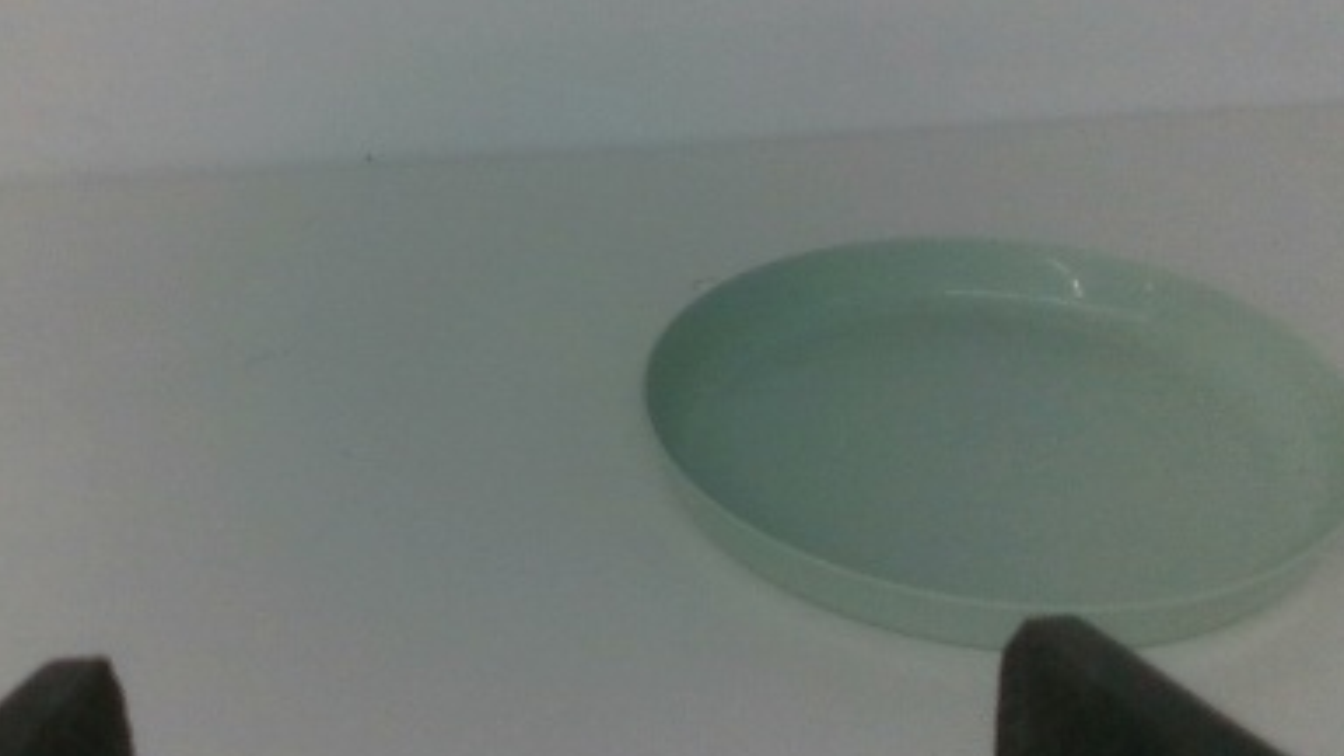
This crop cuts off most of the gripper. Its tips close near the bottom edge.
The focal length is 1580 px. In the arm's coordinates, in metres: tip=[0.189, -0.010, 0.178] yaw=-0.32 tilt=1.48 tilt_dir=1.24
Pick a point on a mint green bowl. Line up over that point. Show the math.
Mint green bowl: at (995, 432)
Going straight down, the gripper lands: below the picture
Offset right in the picture ≈ 0.126 m
Offset up in the picture ≈ 0.282 m
Picture right, in the arm's axes = (cos(yaw), sin(yaw)) = (cos(-0.32), sin(-0.32)) = (0.949, -0.315)
Picture up, in the arm's axes = (-sin(yaw), cos(yaw)) = (0.315, 0.949)
Move = offset right × picture right + offset up × picture up = 0.126 × (0.949, -0.315) + 0.282 × (0.315, 0.949) = (0.208, 0.228) m
Goal = tip + move = (0.189, -0.010) + (0.208, 0.228) = (0.397, 0.218) m
Distance to move = √(0.208² + 0.228²) = 0.309 m
Already lined up (within 0.02 m)? 0.309 ≥ 0.02, so no
